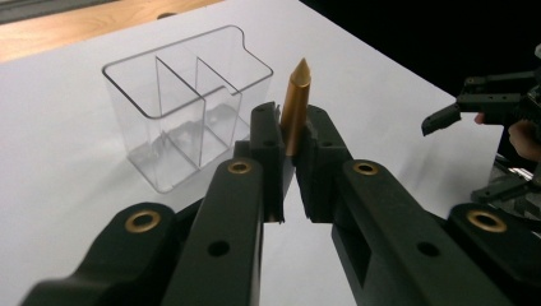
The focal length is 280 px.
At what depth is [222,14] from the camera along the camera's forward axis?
459mm

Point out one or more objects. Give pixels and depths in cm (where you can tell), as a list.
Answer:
- slim gold-brown pen (294, 105): 9.6 cm
- clear plastic organiser (185, 121)

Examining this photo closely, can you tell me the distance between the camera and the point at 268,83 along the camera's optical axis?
0.847 feet

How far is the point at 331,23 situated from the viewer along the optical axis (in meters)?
0.530

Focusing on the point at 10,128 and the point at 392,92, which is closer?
the point at 10,128

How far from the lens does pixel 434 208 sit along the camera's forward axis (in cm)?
31.9

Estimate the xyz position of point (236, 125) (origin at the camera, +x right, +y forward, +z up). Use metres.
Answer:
(-0.033, 0.269, 0.027)

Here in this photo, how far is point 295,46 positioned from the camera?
45.4 centimetres

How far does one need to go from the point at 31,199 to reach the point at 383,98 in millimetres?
438

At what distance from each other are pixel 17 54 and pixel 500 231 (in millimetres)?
472

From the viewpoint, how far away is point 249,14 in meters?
0.479

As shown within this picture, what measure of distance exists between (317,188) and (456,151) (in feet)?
1.290

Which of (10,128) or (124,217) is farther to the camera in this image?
(10,128)

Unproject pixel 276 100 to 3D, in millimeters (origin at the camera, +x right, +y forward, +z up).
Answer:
(7, 366, 70)

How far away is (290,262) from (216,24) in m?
0.370

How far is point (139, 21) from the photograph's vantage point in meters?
0.431

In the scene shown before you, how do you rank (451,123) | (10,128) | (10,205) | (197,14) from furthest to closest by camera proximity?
(197,14)
(451,123)
(10,128)
(10,205)

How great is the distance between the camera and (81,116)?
0.280 metres
